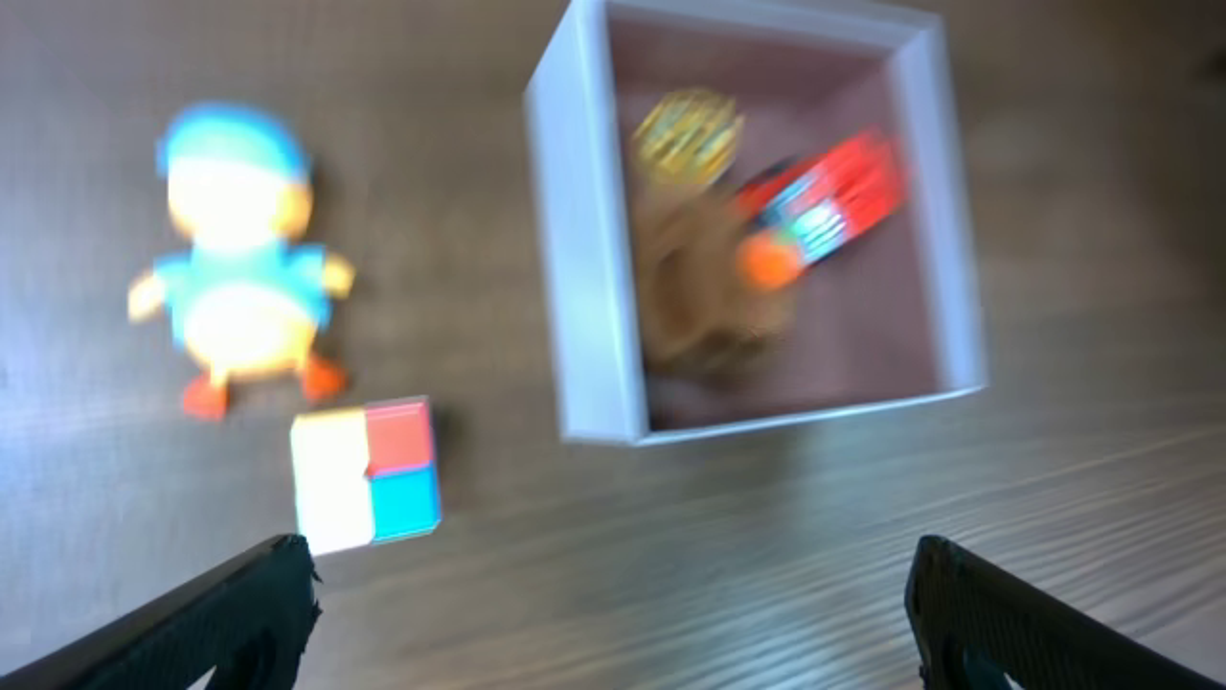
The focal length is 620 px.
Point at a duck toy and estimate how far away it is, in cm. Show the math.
Pixel: (244, 290)
Edges: (234, 378), (254, 110)
Size in pixels = sqrt((254 - 234)^2 + (378 - 110)^2) = 269 px
Actual size ≈ 10.8 cm
Depth = focal length * actual size / size in pixels = 620 * 10.8 / 269 = 24.9 cm
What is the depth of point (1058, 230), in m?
0.49
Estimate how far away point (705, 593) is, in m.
0.34
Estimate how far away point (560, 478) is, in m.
0.32
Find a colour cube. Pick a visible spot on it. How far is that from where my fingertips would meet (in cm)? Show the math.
Where the fingertips would meet: at (608, 566), depth ≈ 9.5 cm
Colour cube: at (364, 447), depth ≈ 24.2 cm
Forward = object depth - fingertip depth = 24.2 - 9.5 = 14.7 cm
Right of the fingertips ≈ -9.6 cm
Down from the fingertips ≈ 0.6 cm
Total distance = sqrt(forward^2 + right^2 + down^2) = sqrt(14.7^2 + (-9.6)^2 + 0.6^2) = 17.6 cm
